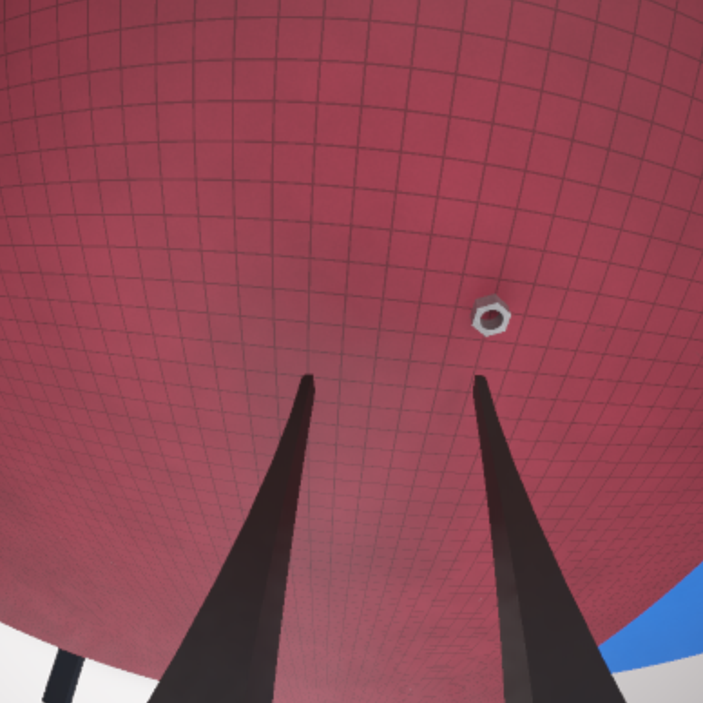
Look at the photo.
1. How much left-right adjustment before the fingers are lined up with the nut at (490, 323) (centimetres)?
right 2.7 cm
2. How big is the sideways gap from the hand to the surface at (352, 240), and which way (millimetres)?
left 11 mm
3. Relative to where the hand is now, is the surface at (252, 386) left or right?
left
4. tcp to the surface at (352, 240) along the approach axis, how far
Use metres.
0.014 m
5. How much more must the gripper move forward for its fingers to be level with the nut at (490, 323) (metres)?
0.011 m
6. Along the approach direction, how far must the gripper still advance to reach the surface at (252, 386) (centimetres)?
1.2 cm
